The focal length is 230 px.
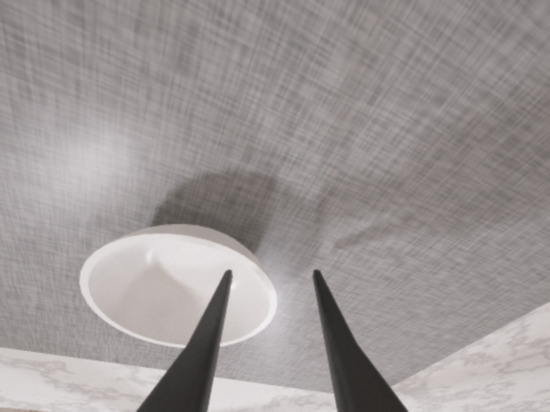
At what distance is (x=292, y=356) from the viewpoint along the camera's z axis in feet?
0.64

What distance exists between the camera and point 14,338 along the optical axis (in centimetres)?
16.6

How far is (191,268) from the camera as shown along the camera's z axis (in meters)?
0.12

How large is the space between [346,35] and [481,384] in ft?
1.19

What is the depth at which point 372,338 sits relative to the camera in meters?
0.18

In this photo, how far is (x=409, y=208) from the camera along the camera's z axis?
11.0cm

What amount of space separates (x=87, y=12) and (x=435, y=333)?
264mm

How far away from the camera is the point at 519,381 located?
243 millimetres

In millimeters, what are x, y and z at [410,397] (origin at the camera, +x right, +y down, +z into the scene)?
(157, 222, 263)

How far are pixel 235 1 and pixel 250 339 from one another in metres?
0.20

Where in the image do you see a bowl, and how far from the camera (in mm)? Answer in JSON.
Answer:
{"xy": [176, 284], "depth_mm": 130}

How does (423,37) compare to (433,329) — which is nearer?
(423,37)

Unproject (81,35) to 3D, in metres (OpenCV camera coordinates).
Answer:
(-0.059, -0.052, 0.069)

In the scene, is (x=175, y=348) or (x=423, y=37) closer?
(x=423, y=37)

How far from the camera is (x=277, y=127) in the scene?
8.6 cm

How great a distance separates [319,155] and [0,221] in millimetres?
152

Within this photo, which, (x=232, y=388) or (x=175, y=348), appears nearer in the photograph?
(x=175, y=348)

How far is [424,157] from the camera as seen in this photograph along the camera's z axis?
9.5 centimetres
